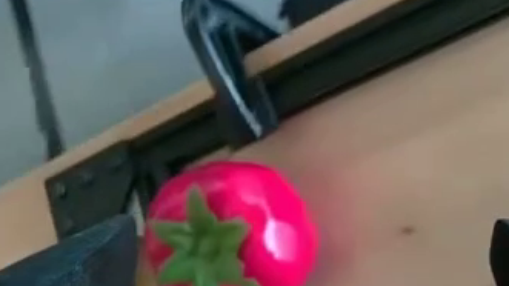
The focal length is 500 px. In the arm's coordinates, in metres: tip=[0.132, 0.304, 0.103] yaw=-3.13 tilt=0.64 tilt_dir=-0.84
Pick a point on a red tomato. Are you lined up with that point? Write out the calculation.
Red tomato: pixel (231, 239)
Going straight down, the gripper lands at: (405, 231)
Error right in the picture ≈ -0.050 m
Error up in the picture ≈ -0.001 m
Picture right, in the arm's axes = (cos(yaw), sin(yaw)) = (cos(-3.13), sin(-3.13)) = (-1.000, -0.012)
Picture up, in the arm's axes = (-sin(yaw), cos(yaw)) = (0.012, -1.000)
Move = error right × picture right + error up × picture up = -0.050 × (-1.000, -0.012) + (-0.001) × (0.012, -1.000) = (0.050, 0.002) m
New position = tip + move = (0.132, 0.304) + (0.050, 0.002) = (0.182, 0.306) m
Distance to move = √(0.050² + 0.002²) = 0.050 m
Lined up (within 0.02 m)? 0.050 ≥ 0.02, so no
